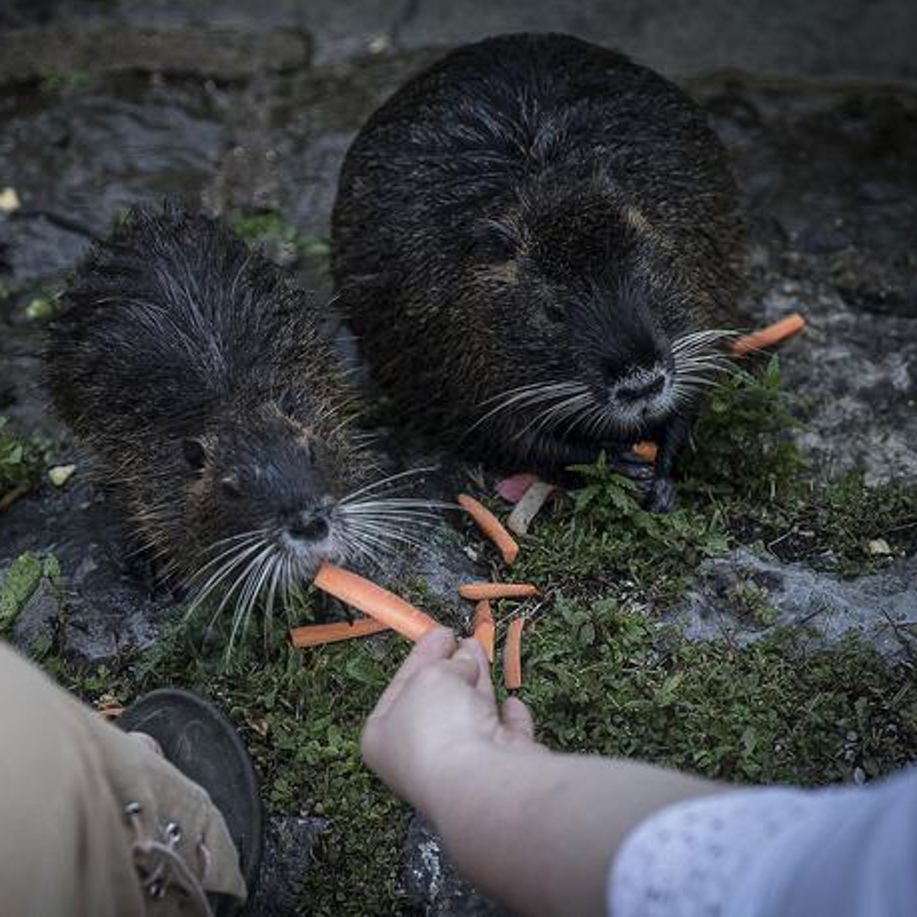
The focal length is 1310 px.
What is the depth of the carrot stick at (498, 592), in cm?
335.5
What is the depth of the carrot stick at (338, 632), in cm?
331.4
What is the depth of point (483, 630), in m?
3.233
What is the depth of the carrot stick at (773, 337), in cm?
397.9
